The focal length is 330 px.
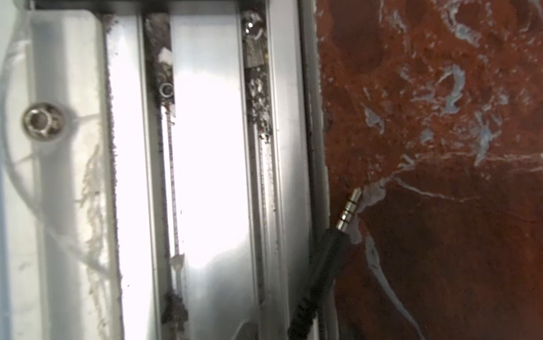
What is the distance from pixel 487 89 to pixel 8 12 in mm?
154

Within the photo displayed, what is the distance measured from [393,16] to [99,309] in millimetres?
128

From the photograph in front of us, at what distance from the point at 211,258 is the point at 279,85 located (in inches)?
2.22

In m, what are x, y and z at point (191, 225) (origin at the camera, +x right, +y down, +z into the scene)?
(-0.025, 0.016, 0.107)

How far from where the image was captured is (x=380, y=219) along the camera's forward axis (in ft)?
0.363

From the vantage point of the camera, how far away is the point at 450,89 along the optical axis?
0.363 ft

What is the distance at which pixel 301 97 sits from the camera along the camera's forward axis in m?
0.107

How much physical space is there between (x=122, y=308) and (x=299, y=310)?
5.4 cm

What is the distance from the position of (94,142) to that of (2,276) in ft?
0.141

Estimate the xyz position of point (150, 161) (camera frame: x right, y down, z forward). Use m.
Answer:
(-0.037, -0.003, 0.104)

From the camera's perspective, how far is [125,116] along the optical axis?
103 mm

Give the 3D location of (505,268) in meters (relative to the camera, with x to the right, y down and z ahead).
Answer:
(0.085, 0.033, 0.115)

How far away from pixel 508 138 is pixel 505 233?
0.032m

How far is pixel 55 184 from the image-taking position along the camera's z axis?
0.100 meters

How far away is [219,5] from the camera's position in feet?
0.322

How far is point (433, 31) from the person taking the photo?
11.0cm

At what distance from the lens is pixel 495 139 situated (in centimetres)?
11.3

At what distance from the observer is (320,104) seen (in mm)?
108
